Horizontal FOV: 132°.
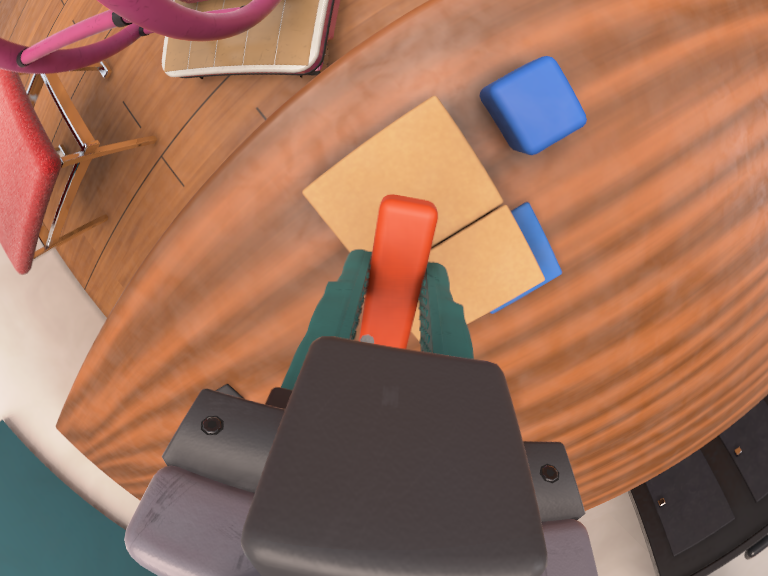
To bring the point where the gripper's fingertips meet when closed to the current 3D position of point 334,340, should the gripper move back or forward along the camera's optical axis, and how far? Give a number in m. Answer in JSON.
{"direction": "back", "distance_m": 0.119}

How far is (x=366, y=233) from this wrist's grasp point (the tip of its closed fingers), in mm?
108

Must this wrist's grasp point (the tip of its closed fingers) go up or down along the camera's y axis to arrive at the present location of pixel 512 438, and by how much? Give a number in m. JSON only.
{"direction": "down", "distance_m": 0.028}

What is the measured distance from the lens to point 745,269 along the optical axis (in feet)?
0.873

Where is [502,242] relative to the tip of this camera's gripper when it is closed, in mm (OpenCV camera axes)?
(90, -28, 90)

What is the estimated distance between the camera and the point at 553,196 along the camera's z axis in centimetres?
26.5

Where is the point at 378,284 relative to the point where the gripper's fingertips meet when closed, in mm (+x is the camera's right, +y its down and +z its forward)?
(-9, 7, -14)

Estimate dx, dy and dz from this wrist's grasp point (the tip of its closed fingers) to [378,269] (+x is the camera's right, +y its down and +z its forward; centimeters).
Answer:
(-0.9, 0.0, -1.7)

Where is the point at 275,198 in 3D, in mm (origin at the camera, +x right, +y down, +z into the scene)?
(-99, -82, 287)

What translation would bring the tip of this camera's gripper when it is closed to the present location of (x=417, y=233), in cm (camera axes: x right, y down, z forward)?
(0.8, -1.5, -2.7)

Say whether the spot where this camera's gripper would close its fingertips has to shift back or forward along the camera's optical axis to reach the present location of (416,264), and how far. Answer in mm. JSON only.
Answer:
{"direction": "back", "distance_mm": 20}

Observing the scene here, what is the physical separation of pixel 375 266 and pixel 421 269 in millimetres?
21

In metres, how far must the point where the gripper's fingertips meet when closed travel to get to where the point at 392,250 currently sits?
0.024

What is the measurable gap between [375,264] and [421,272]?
0.021m

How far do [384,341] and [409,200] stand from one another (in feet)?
0.238

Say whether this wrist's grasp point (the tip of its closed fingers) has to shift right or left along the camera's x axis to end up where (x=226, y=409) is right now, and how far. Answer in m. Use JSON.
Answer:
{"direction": "left", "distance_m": 0.037}

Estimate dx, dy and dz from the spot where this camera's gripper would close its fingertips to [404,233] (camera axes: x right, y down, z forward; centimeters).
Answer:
(0.3, -1.5, -2.7)

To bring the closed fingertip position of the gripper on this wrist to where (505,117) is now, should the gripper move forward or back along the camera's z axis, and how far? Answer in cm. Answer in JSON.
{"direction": "forward", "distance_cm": 3.3}

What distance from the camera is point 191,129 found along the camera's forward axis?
0.937 meters

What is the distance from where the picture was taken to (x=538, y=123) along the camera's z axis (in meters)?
0.195
